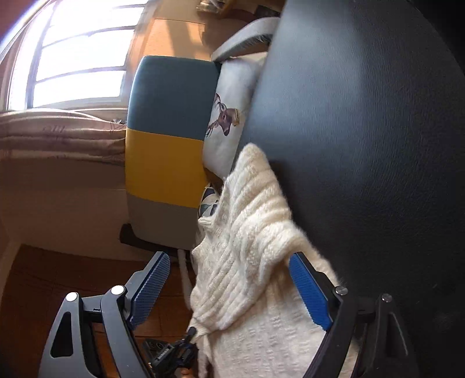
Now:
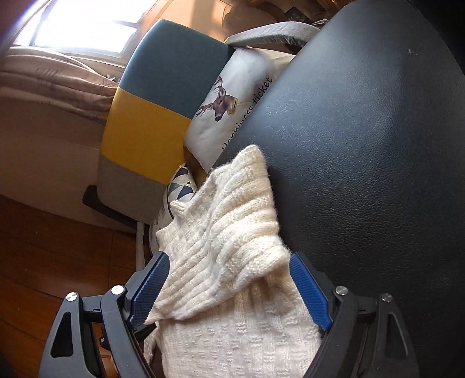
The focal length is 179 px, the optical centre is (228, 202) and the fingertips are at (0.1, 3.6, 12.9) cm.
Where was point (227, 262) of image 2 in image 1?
[247, 256]
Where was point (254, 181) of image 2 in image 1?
[258, 176]
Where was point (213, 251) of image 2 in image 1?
[236, 250]
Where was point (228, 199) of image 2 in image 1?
[239, 199]
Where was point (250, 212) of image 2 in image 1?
[260, 204]
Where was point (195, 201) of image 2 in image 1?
[218, 211]
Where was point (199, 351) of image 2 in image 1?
[244, 356]
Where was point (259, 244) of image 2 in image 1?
[270, 231]
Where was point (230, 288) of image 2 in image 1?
[256, 283]
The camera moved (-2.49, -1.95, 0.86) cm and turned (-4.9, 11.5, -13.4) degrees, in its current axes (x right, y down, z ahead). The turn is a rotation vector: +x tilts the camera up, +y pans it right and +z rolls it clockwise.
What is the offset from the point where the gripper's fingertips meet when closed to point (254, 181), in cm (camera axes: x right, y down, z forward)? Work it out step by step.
In image 1: (258, 176)
Lens distortion: small
Without the rotation = (258, 176) rotated by (4.9, -11.5, 13.4) degrees = (229, 164)
Shift in x = 229 - 254 = -25 px
Pixels from centre = 229 - 228 = 1 px
Depth = (focal length * move right - pixels from centre * move ahead) / shift = (179 * (-2.49) - 1 * 0.86) / (-25) = (-445.71 - 0.86) / (-25) = -446.57 / (-25) = 17.9 cm
Right of the camera = (x - centre x) * depth / focal length = (254 - 228) * 17.9 / 179 = 2.6 cm
Down from the camera = (y - centre y) * depth / focal length = (181 - 202) * 17.9 / 179 = -2.1 cm
From the fingertips = (right, down, depth) - fingertips = (2.6, -2.1, 17.9) - (0.1, 3.6, 12.9) = (2.5, -5.7, 5.0) cm
Is that point where the fingertips would close? no
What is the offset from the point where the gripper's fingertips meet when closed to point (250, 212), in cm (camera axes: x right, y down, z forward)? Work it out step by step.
In image 1: (260, 204)
Lens distortion: small
Without the rotation = (260, 204) rotated by (4.9, -11.5, 13.4) degrees = (225, 192)
Shift in x = 225 - 250 = -25 px
Pixels from centre = 225 - 228 = -3 px
Depth = (focal length * move right - pixels from centre * move ahead) / shift = (179 * (-2.49) - (-3) * 0.86) / (-25) = (-445.71 - (-2.58)) / (-25) = -443.13 / (-25) = 17.7 cm
Right of the camera = (x - centre x) * depth / focal length = (250 - 228) * 17.7 / 179 = 2.2 cm
Down from the camera = (y - centre y) * depth / focal length = (212 - 202) * 17.7 / 179 = 1.0 cm
From the fingertips = (right, down, depth) - fingertips = (2.2, 1.0, 17.7) - (0.1, 3.6, 12.9) = (2.1, -2.6, 4.8) cm
Is that point where the fingertips would close? no
